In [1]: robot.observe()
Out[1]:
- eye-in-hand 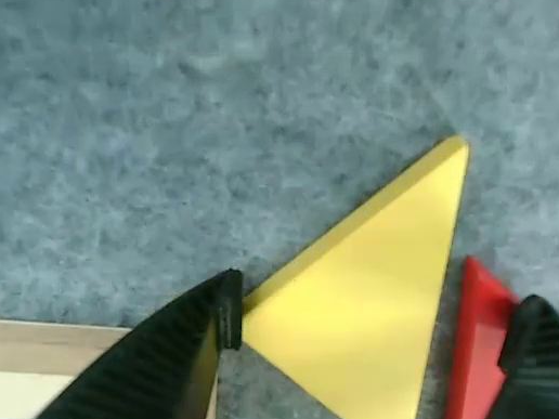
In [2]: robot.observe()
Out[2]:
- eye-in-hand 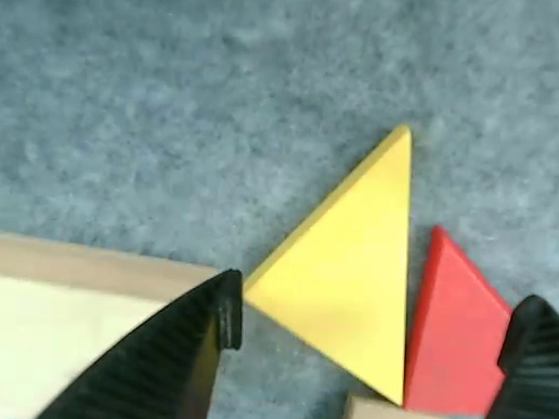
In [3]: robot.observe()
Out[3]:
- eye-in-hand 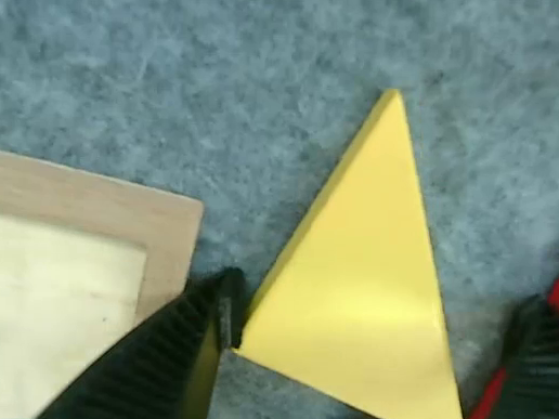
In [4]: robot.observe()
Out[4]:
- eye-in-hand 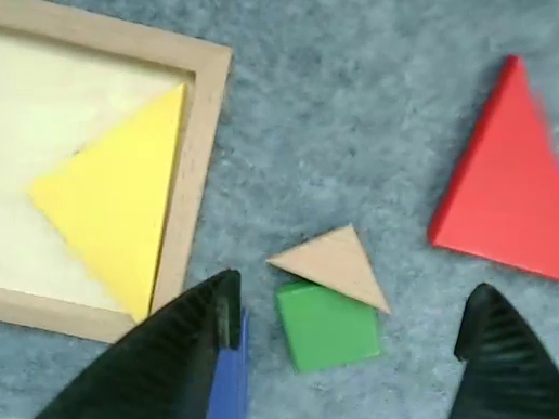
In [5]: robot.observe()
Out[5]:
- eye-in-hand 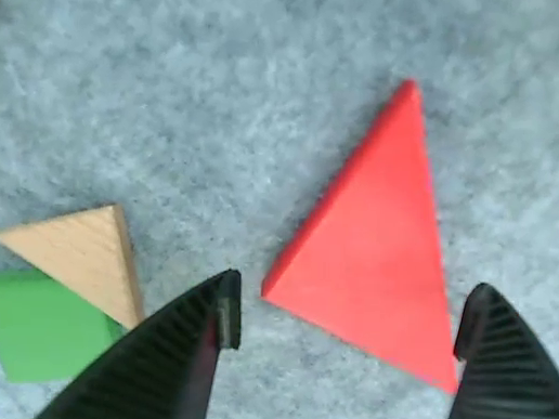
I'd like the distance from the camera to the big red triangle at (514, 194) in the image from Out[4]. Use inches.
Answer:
Around 6.8in.
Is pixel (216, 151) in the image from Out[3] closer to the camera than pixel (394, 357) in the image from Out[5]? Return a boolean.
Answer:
True
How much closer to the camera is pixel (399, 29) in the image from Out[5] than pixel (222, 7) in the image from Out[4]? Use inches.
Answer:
1.9in.
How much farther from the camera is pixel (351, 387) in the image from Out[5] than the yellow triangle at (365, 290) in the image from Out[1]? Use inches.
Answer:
1.9in.
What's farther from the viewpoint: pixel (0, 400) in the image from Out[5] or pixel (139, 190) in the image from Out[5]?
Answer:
Pixel (0, 400) in the image from Out[5].
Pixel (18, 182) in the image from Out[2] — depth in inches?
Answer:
Around 5.5in.
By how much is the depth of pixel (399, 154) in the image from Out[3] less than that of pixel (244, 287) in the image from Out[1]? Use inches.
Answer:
1.2in.
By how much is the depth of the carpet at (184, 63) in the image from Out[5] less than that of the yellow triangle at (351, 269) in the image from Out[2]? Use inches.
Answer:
1.2in.
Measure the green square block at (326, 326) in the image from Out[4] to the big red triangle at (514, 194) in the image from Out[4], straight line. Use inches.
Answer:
Around 3.3in.
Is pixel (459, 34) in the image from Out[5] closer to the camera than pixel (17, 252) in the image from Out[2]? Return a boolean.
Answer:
True
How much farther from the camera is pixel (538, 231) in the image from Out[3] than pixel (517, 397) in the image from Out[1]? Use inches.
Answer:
1.0in.
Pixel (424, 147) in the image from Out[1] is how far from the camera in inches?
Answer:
Around 4.3in.
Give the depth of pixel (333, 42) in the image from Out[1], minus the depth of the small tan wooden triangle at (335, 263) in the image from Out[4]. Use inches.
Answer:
-3.2in.
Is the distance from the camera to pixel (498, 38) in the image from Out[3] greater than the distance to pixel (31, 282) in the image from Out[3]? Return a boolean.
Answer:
False
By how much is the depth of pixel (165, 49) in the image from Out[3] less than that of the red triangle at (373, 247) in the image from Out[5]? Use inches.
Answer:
1.3in.
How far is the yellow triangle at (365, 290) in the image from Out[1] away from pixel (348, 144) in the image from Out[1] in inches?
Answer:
Around 1.4in.
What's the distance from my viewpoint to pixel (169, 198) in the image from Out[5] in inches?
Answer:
Around 5.2in.
